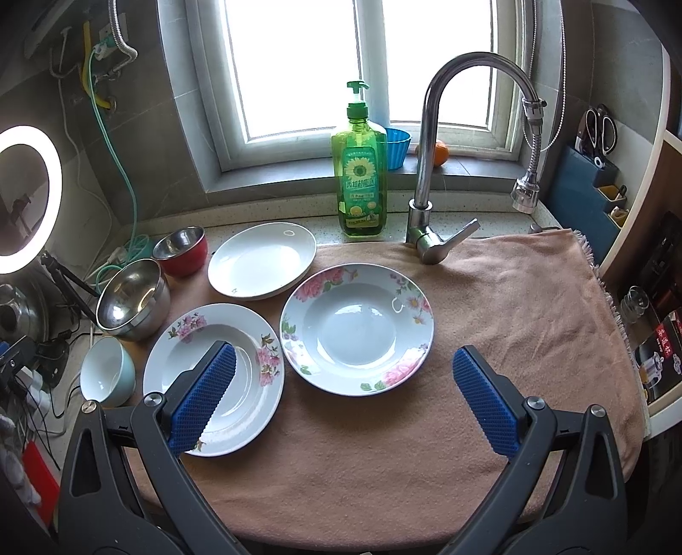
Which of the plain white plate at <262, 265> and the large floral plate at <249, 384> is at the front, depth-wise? the large floral plate
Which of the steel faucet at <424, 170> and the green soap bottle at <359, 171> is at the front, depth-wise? the steel faucet
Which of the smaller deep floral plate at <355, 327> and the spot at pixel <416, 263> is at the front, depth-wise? the smaller deep floral plate at <355, 327>
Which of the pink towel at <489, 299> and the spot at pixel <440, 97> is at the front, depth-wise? the spot at pixel <440, 97>
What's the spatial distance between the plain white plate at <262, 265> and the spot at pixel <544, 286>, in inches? 18.2in
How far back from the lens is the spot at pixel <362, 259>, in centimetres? 40.9cm
